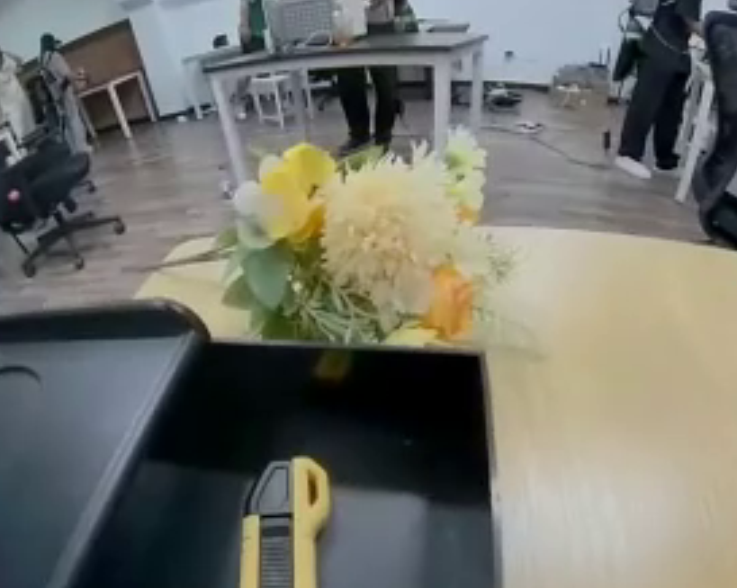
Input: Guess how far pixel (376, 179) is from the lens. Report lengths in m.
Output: about 0.167m
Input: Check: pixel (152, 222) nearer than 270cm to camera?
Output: yes
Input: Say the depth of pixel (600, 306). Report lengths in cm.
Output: about 24.3cm
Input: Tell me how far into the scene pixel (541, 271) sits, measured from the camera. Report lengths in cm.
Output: about 26.8cm
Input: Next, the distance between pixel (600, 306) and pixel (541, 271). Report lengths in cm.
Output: about 4.3cm
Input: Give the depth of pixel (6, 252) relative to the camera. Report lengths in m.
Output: about 2.105m
